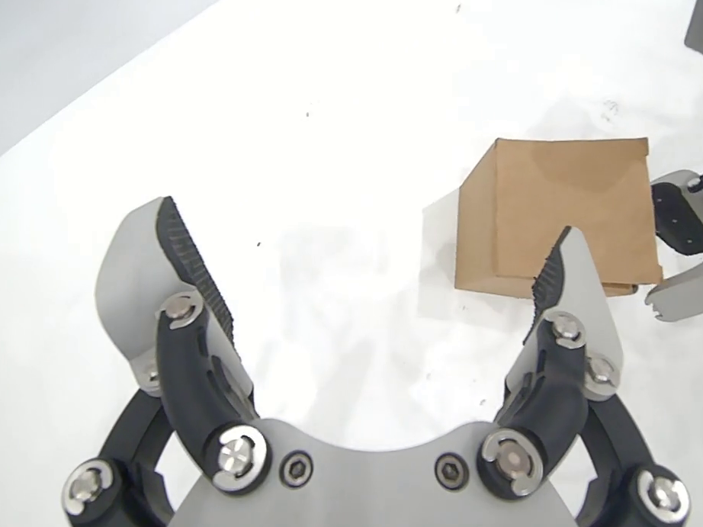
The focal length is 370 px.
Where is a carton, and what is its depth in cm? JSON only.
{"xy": [552, 216], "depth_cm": 20.0}
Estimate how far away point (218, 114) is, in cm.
28.6
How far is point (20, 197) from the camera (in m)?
0.252
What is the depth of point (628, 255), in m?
0.192
